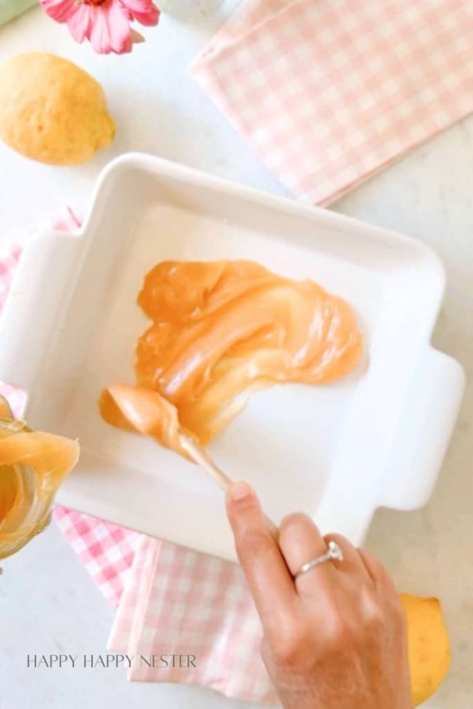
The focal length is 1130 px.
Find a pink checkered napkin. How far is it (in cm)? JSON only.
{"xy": [190, 622], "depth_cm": 78.1}
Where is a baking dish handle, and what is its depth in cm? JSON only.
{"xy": [424, 428], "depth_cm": 73.4}
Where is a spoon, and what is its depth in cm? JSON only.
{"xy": [215, 471], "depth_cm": 70.6}
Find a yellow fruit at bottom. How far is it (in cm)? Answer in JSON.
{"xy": [426, 646], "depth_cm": 76.1}
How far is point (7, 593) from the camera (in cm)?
80.4
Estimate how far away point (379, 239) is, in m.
0.756
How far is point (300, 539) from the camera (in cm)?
63.3
